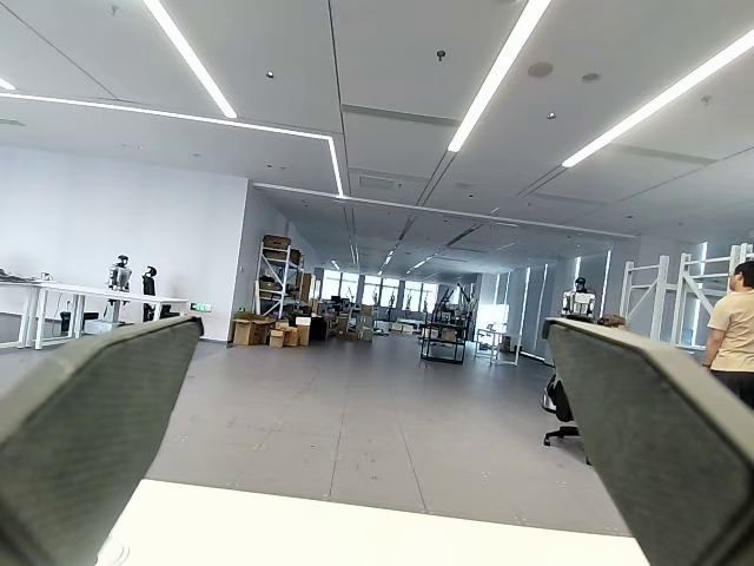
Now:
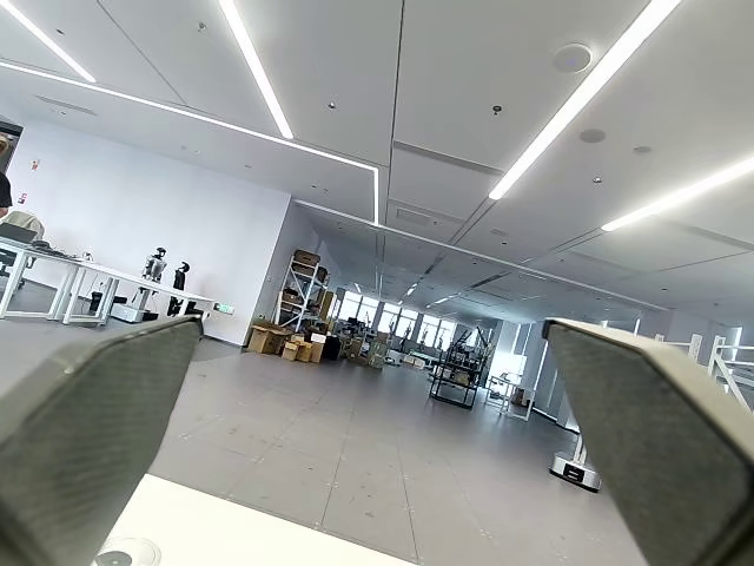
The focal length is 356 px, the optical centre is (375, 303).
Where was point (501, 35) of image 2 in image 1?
out of view
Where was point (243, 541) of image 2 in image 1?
[219, 520]
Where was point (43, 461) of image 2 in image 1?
on the gripper
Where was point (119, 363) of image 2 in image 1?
on the gripper
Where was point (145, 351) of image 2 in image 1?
on the gripper
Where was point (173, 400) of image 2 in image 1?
on the gripper
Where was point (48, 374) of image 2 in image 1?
on the gripper
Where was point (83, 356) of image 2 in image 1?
on the gripper
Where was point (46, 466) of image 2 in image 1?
on the gripper
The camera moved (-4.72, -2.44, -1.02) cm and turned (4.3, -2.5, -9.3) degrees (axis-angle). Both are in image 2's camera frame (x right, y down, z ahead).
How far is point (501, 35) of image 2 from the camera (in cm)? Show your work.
Same point in image 1: out of view, so can't triangulate
Depth ≈ 169.3 cm
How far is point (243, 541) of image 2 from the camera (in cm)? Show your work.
Same point in image 1: (219, 520)
Lens distortion: small
With the camera's turn undone = (219, 520) rotated by (-4.3, 2.5, 9.3) degrees = (195, 525)
Parallax in x = 195 − 243 = -48 px
Pixels from centre = 195 − 375 = -180 px
Depth = (focal length × move right − pixels from centre × move ahead) / parallax = (356 × (-4.72) − (-180) × (-1.02)) / (-48) = (-1680.32 − 183.6) / (-48) = -1863.92 / (-48) = 38.8 cm
